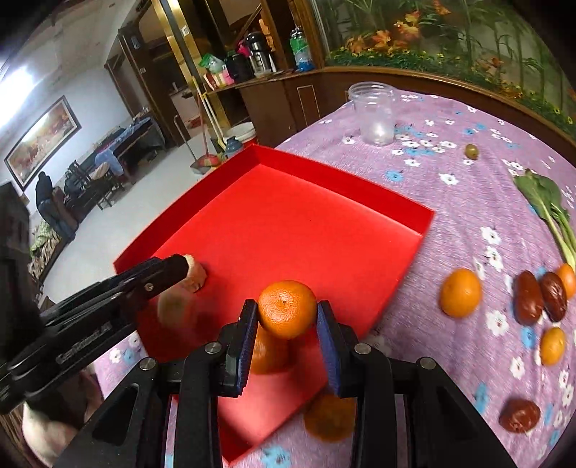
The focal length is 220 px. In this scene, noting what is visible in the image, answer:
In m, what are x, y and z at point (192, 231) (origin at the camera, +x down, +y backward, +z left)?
(-0.019, -0.241, 0.107)

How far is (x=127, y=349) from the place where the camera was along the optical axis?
0.566 ft

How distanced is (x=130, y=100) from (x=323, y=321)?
16.290ft

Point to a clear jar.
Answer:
(375, 112)

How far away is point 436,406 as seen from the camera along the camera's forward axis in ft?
0.14

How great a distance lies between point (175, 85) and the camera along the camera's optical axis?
3282 mm

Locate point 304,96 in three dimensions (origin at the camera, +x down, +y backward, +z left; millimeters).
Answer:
(-963, -1161, -128)

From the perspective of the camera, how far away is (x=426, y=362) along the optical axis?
6.3cm

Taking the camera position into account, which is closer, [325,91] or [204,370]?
[204,370]

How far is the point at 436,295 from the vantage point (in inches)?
5.59

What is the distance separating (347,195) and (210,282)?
16.0 cm

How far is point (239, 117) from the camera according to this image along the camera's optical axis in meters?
1.81

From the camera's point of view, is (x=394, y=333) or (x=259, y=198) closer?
(x=394, y=333)

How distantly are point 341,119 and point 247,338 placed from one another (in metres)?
0.40

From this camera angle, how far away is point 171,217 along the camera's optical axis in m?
0.24

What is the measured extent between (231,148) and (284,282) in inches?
65.05

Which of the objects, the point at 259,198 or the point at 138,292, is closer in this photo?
the point at 138,292

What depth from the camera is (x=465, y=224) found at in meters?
0.17
